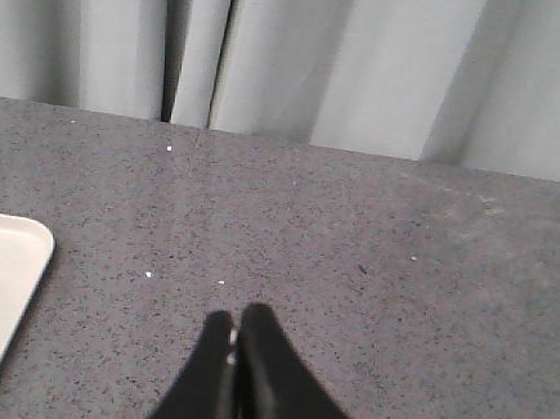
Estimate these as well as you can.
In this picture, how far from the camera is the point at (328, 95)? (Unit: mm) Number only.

708

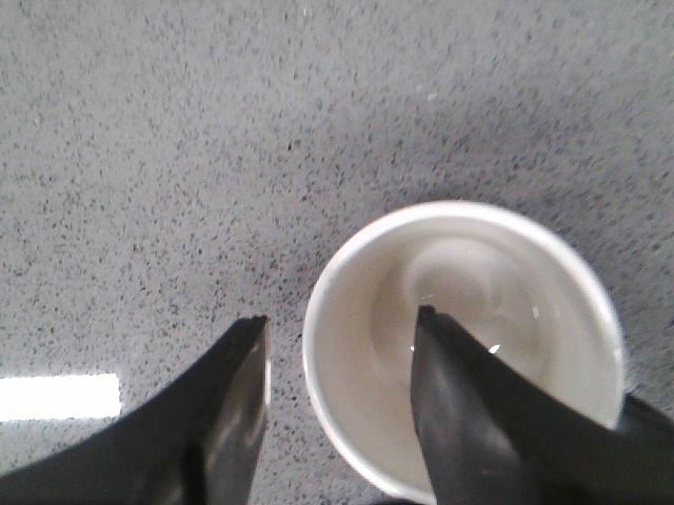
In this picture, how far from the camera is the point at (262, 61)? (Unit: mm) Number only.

277

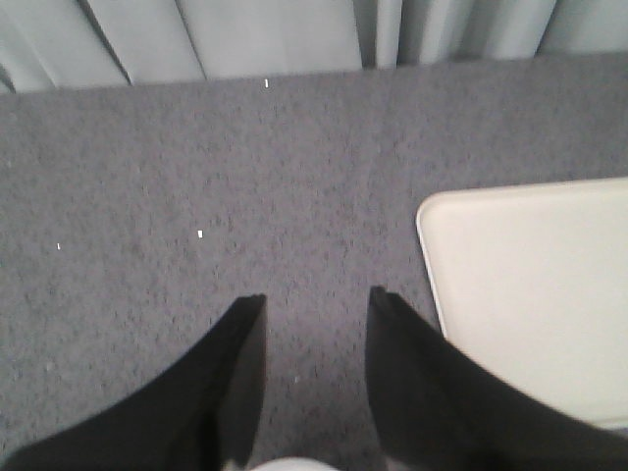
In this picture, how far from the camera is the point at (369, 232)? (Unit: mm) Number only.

457

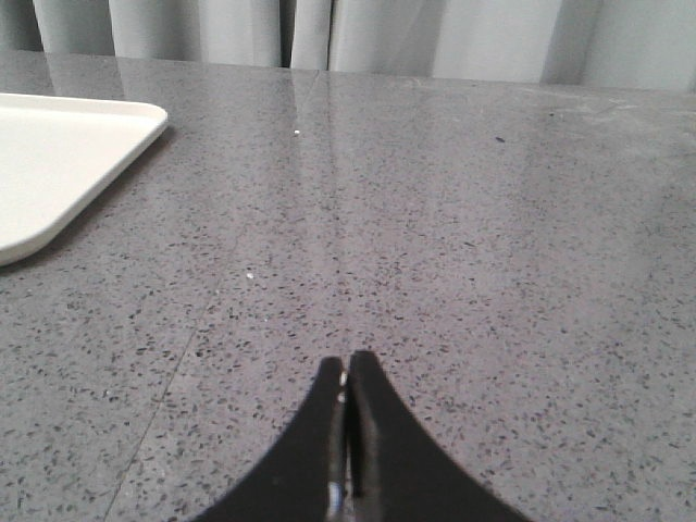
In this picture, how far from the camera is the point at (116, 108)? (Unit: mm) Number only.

417

